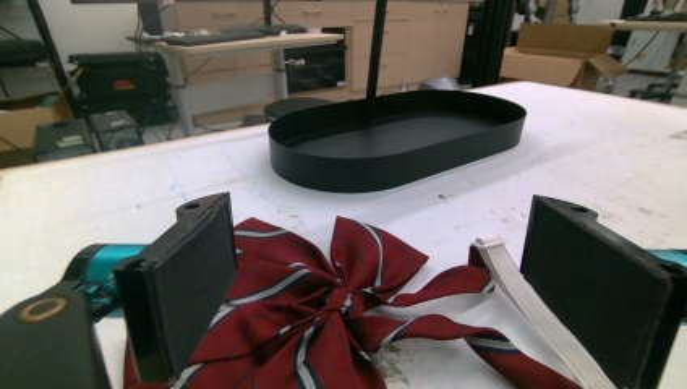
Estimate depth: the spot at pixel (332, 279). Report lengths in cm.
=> About 17.3 centimeters.
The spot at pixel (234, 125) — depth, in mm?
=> It's roughly 2575 millimeters from the lens.
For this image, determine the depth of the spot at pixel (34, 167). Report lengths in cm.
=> Approximately 32.7 centimeters.
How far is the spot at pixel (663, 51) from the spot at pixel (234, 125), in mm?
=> 5059 millimeters
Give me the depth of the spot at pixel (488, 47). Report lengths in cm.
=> Maybe 139.6 centimeters.
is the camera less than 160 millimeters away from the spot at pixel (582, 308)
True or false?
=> True
